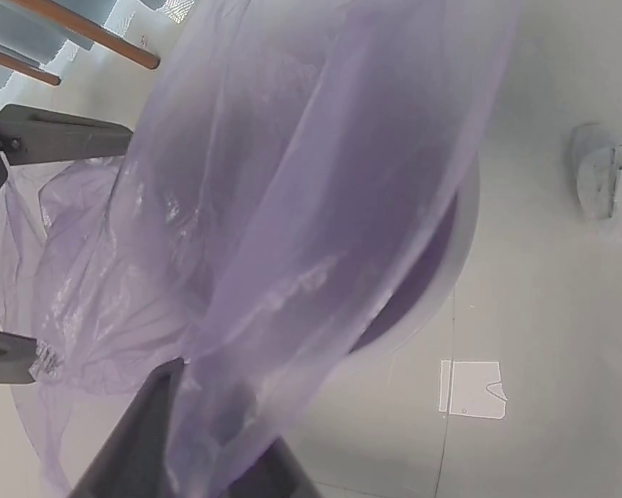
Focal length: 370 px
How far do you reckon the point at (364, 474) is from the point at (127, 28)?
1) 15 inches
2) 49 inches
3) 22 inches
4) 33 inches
4
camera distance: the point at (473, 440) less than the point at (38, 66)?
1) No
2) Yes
2
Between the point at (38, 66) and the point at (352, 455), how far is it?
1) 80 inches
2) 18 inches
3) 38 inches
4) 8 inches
3
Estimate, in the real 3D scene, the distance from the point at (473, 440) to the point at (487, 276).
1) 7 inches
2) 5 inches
1
